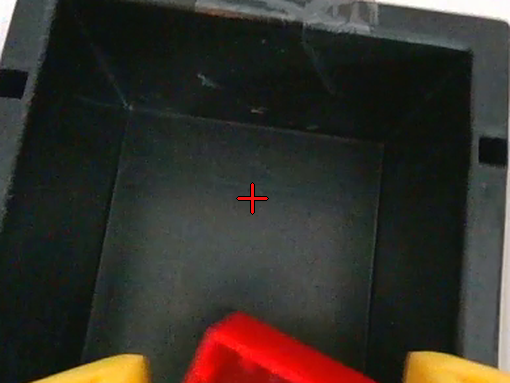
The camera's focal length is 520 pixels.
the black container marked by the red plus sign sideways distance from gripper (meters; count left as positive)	0.008
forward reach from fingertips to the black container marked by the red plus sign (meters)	0.102
